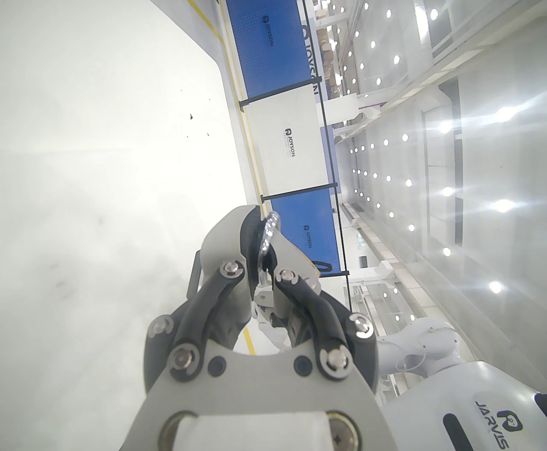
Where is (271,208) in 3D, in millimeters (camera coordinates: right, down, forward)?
(103, -280, 3325)

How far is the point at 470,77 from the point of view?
3065mm

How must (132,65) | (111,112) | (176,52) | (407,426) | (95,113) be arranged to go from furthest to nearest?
(176,52) → (407,426) → (132,65) → (111,112) → (95,113)

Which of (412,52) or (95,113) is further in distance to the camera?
(412,52)

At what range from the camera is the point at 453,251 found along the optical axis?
4175mm

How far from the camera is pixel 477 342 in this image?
3846 mm

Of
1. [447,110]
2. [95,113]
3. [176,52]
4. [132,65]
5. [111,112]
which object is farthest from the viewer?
[447,110]

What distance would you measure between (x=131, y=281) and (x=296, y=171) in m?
2.930

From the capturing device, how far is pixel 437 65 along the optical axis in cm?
322.5

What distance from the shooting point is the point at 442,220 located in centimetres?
429.1

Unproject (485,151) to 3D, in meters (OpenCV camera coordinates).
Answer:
(3.732, -1.246, 3.170)

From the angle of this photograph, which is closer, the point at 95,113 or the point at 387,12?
the point at 95,113

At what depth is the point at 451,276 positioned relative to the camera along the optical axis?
4.317 meters

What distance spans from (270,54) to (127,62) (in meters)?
3.017

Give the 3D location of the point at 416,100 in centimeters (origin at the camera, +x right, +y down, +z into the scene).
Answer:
(327.7, -272.4, 422.5)

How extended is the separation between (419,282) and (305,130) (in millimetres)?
4926

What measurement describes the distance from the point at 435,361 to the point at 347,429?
22.38 inches

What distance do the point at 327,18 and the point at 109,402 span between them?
22.684 feet

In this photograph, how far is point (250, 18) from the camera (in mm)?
2465

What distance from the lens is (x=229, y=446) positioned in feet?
0.142

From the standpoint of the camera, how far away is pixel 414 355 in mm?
424

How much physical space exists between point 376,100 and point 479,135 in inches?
87.60

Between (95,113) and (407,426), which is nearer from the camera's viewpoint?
(95,113)
